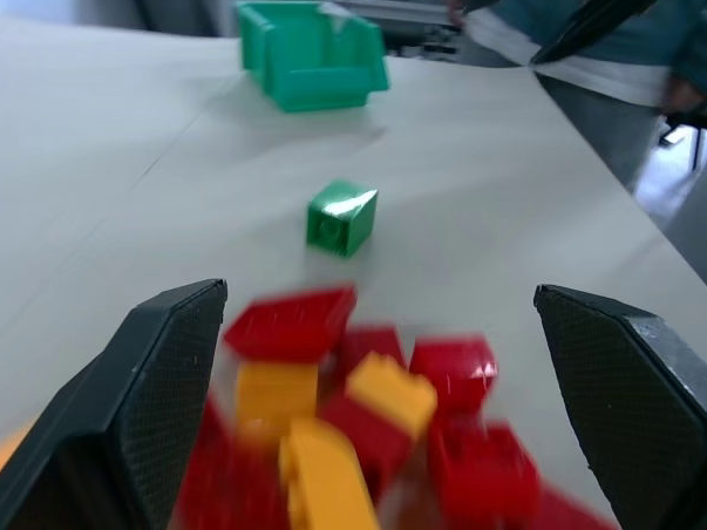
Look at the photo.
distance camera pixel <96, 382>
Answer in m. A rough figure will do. 0.06 metres
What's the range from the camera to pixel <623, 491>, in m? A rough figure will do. 0.07 metres
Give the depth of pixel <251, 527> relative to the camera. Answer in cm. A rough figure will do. 14 centimetres
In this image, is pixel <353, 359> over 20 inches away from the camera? no
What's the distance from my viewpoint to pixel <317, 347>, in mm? 192 millimetres
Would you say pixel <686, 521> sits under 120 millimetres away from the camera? yes
